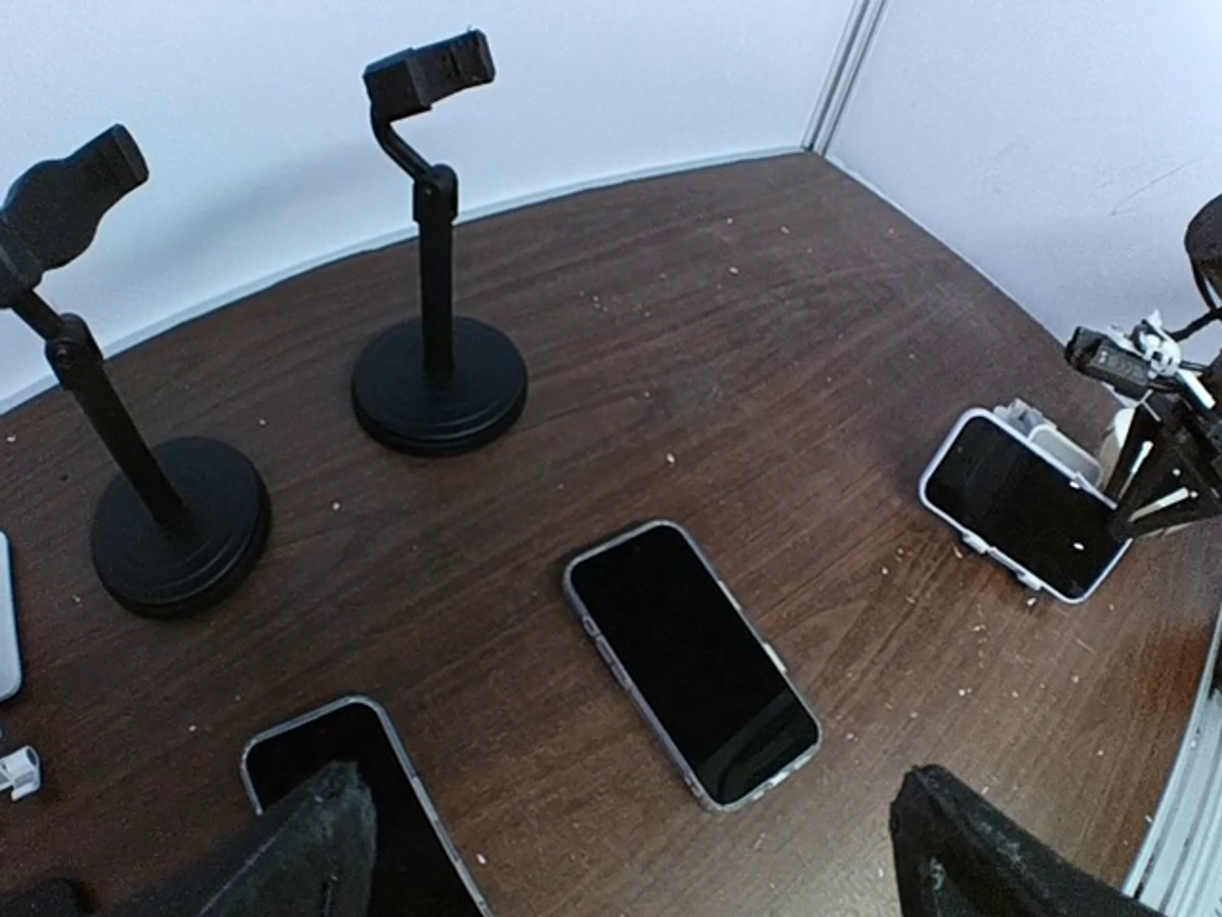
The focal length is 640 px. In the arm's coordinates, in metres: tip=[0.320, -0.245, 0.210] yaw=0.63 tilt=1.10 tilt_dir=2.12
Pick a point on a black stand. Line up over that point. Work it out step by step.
Black stand: pixel (440, 381)
Where the gripper would land: (556, 872)
Offset right in the image ≈ -0.091 m
Offset up in the image ≈ 0.262 m
Image right, in the arm's axes = (cos(yaw), sin(yaw)) = (cos(0.63), sin(0.63)) = (0.808, 0.589)
Image up, in the arm's axes = (-sin(yaw), cos(yaw)) = (-0.589, 0.808)
Move = offset right × image right + offset up × image up = -0.091 × (0.808, 0.589) + 0.262 × (-0.589, 0.808) = (-0.228, 0.158) m
Target = tip + move = (0.320, -0.245) + (-0.228, 0.158) = (0.092, -0.087) m
Length of the move = √((-0.228)² + 0.158²) = 0.277 m
Lined up to begin with (within 0.02 m)? 0.277 ≥ 0.02, so no
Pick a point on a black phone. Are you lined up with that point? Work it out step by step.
Black phone: pixel (1007, 495)
Where the gripper would land: (556, 872)
Offset right in the image ≈ 0.271 m
Offset up in the image ≈ 0.206 m
Image right, in the arm's axes = (cos(yaw), sin(yaw)) = (cos(0.63), sin(0.63)) = (0.808, 0.589)
Image up, in the arm's axes = (-sin(yaw), cos(yaw)) = (-0.589, 0.808)
Move = offset right × image right + offset up × image up = 0.271 × (0.808, 0.589) + 0.206 × (-0.589, 0.808) = (0.098, 0.326) m
Target = tip + move = (0.320, -0.245) + (0.098, 0.326) = (0.418, 0.081) m
Length of the move = √(0.098² + 0.326²) = 0.340 m
Lined up (within 0.02 m)? 0.340 ≥ 0.02, so no
